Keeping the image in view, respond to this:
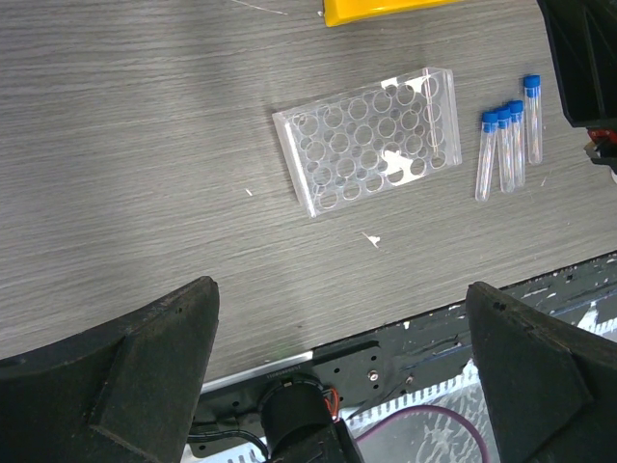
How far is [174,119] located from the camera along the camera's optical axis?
29.5 cm

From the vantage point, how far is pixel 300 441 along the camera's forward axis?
12.84 inches

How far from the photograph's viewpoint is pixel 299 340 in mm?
400

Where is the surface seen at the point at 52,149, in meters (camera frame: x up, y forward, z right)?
(0.053, 0.284, -0.164)

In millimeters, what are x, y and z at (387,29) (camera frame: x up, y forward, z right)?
(151, 307, 59)

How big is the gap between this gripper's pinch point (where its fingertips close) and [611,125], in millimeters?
132

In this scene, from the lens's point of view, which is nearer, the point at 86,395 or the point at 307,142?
the point at 86,395

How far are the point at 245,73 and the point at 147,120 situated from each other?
73mm

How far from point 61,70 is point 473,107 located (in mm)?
306

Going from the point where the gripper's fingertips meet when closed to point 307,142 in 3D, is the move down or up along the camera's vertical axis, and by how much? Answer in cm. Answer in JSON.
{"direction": "up", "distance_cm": 8.7}

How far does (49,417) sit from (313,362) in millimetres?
358

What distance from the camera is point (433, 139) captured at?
332 mm

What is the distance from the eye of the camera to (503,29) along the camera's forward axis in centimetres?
33.0

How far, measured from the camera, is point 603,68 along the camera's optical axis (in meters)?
0.158

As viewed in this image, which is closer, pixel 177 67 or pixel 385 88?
pixel 177 67

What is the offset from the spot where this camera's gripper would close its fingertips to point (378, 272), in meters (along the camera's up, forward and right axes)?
(-0.020, 0.244, 0.055)

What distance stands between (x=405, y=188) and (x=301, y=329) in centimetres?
16.3

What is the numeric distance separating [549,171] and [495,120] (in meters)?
0.104

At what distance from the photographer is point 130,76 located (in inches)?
10.97

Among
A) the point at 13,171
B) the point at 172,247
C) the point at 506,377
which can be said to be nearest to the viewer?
the point at 506,377

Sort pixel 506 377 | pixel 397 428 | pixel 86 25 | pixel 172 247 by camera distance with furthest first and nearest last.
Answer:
pixel 397 428 → pixel 172 247 → pixel 86 25 → pixel 506 377

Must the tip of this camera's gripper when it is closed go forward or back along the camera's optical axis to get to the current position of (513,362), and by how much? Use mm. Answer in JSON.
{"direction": "back", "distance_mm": 47}

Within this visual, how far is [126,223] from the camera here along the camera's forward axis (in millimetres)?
315

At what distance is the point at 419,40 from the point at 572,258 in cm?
32.3

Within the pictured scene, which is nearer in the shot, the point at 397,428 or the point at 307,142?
the point at 307,142

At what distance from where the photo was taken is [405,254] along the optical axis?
1.291 ft

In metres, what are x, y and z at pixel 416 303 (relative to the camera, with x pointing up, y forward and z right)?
(-0.074, 0.422, 0.113)
